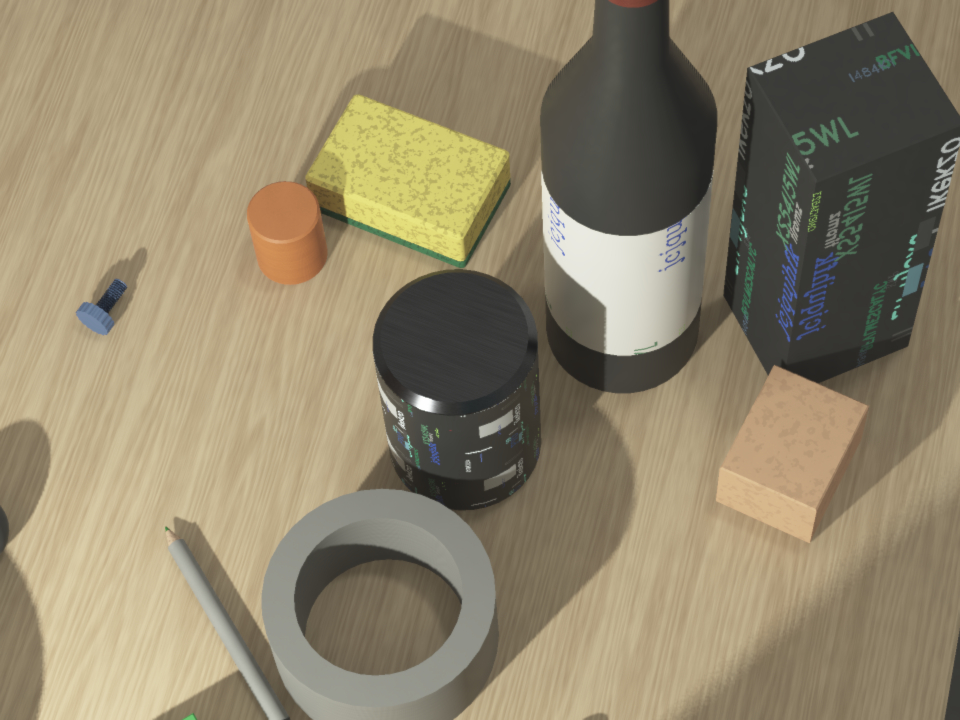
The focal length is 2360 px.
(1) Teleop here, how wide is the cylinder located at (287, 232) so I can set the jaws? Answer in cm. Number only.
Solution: 3.5
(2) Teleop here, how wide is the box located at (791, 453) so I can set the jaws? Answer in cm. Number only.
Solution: 5.2
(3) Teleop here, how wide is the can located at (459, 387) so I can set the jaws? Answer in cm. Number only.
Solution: 7.2
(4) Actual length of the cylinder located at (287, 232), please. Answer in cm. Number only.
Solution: 5.3
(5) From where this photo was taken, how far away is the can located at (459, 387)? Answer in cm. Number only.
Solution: 103.7
